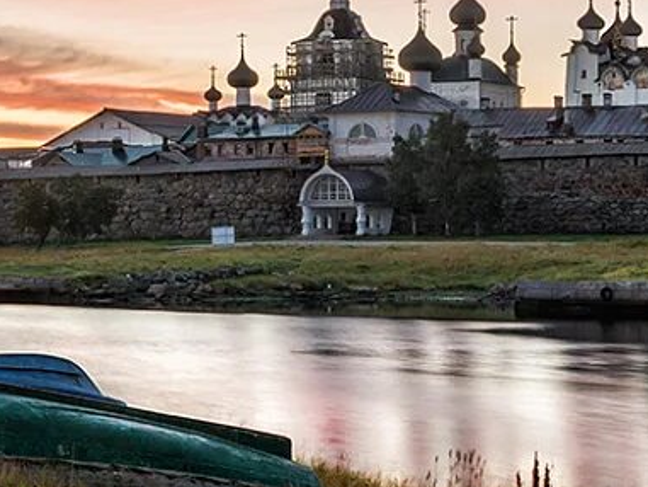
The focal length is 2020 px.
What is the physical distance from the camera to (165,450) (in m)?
12.8

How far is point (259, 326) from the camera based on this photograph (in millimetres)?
47418

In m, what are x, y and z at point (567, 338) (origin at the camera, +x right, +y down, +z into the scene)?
(5.12, 2.02, 43.60)

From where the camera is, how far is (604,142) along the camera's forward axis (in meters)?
78.1

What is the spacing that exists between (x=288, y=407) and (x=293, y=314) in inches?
1011

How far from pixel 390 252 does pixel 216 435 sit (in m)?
53.3

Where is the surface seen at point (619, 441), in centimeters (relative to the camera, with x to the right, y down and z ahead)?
(345, 234, 2412)

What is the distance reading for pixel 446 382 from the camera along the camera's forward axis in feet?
106

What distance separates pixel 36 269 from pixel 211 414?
4606cm

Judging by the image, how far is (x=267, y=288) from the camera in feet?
206

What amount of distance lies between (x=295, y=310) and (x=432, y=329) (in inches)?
350

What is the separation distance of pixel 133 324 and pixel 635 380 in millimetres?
18020

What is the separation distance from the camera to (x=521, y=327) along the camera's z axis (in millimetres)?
47407

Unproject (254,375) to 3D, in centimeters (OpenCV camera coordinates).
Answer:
(-116, 217, 3310)

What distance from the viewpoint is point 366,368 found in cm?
3513

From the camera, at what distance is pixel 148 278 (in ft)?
211

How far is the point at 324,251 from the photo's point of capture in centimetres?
6932

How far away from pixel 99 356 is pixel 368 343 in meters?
7.00
